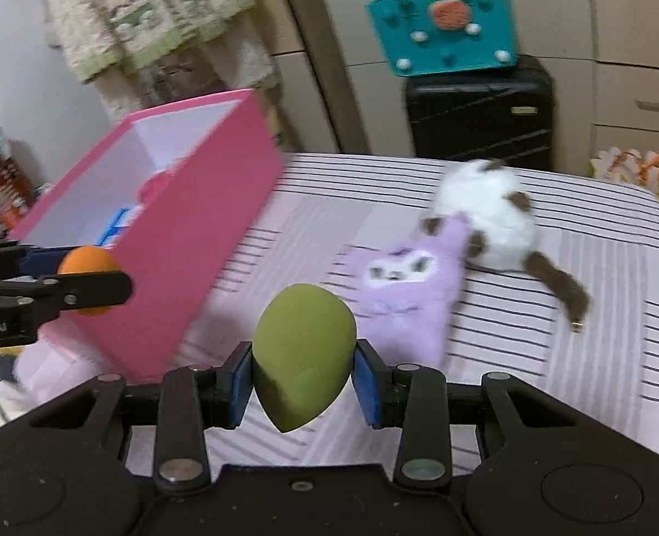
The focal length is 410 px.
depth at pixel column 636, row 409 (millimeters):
189
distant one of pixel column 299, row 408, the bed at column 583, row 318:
bed at column 583, row 318
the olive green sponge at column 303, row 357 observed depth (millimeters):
130
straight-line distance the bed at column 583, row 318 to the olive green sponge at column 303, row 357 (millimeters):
213
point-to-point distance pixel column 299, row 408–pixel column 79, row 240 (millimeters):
416
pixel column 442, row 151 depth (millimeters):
922
